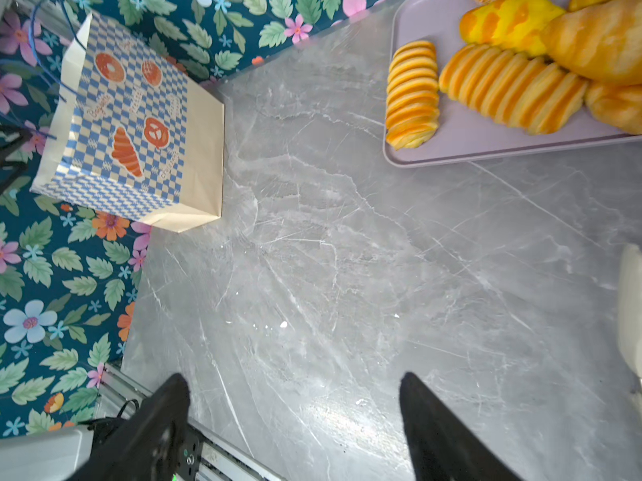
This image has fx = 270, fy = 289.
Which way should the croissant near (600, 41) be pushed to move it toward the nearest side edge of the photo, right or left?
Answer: Right
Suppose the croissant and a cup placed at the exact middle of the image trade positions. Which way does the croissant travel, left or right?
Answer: Left
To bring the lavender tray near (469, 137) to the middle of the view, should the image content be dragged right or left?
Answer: Left
